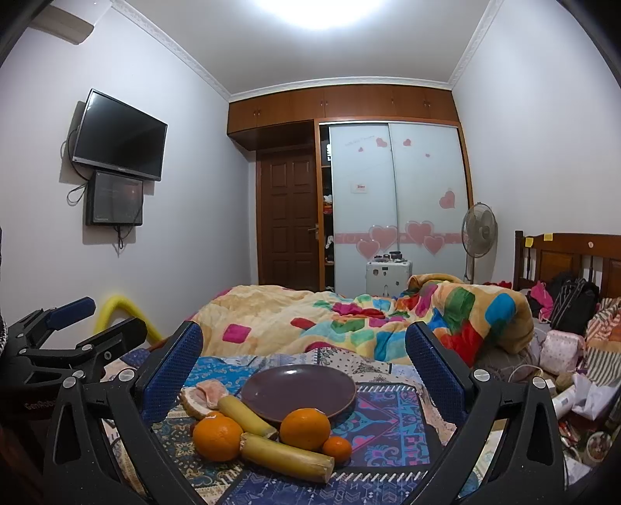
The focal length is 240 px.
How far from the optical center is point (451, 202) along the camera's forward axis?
6.347 ft

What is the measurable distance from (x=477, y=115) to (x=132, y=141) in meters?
2.68

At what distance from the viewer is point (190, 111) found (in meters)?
1.66

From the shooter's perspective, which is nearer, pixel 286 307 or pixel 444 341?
pixel 444 341

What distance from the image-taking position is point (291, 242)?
293.2 centimetres

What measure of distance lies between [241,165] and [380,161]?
165.9 cm

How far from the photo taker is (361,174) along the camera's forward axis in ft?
7.01

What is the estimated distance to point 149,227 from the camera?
137.1 centimetres

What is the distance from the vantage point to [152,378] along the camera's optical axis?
65 millimetres

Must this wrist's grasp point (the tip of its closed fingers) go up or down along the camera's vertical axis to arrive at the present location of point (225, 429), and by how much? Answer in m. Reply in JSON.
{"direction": "down", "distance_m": 0.167}

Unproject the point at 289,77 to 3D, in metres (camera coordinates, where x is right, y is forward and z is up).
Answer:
(-0.145, 2.014, 1.901)

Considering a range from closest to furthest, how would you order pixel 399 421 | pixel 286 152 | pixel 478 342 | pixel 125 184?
pixel 399 421 → pixel 478 342 → pixel 125 184 → pixel 286 152

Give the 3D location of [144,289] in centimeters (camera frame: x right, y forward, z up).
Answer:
(-104.1, 131.3, -20.8)

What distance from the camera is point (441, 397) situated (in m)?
0.07

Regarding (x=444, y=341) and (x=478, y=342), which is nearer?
(x=478, y=342)

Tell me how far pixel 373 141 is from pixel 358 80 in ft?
2.47

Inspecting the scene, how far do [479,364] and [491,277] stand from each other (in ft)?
5.06

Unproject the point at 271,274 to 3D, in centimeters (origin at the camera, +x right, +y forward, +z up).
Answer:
(-40.5, 302.4, -21.0)

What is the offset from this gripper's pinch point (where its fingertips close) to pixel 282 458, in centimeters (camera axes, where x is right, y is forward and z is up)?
(-2.4, 6.4, -18.3)

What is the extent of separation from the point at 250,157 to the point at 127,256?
223.4 centimetres

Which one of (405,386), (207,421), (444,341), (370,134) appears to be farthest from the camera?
(370,134)

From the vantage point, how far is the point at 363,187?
7.039ft

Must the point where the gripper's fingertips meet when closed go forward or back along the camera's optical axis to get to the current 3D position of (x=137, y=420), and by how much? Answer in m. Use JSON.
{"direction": "back", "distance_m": 0.086}

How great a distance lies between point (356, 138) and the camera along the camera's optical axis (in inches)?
83.32

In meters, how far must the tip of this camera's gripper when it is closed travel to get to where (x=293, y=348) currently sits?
0.56

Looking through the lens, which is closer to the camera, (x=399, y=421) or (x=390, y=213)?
(x=399, y=421)

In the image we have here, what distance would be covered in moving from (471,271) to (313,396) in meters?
2.09
